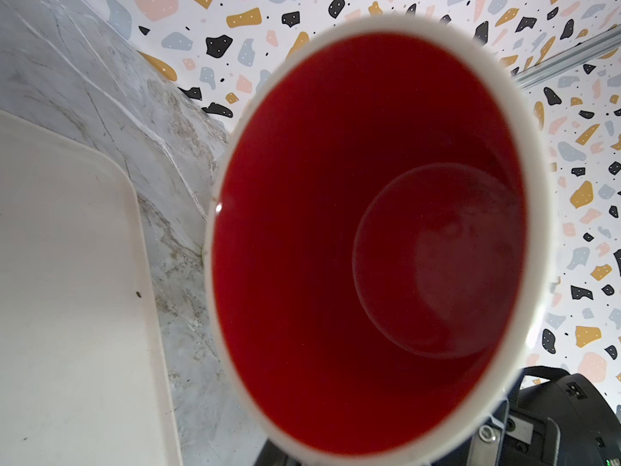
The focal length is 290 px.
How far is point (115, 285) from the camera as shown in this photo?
0.27 m

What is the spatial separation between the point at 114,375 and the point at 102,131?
0.22 metres

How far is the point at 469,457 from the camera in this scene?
0.373 ft

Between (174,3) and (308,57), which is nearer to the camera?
(308,57)

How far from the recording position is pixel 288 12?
449 millimetres

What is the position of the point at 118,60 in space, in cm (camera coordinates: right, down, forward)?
(-22.1, -18.7, 37.7)

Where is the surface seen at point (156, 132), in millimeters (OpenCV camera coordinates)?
(-188, -115, 392)

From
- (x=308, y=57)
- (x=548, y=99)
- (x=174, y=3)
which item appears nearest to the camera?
(x=308, y=57)

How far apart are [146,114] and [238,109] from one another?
0.705 ft

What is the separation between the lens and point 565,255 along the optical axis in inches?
23.37

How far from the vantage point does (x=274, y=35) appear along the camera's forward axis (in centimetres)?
47.4

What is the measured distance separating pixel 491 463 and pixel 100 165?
1.183 feet

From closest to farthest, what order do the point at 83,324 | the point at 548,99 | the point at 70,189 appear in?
the point at 83,324 < the point at 70,189 < the point at 548,99

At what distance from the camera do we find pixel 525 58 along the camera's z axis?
0.64 m

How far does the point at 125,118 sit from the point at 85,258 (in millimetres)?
169

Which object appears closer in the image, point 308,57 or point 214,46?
point 308,57

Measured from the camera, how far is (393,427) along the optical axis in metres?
0.06

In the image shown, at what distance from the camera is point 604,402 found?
15.5 centimetres

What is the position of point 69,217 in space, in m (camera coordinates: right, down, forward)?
(-0.192, -0.010, 0.256)

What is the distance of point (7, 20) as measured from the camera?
0.28 metres

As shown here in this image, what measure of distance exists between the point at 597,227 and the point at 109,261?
0.87 metres

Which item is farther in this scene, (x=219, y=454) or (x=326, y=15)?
(x=326, y=15)

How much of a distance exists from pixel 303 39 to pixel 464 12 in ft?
0.97
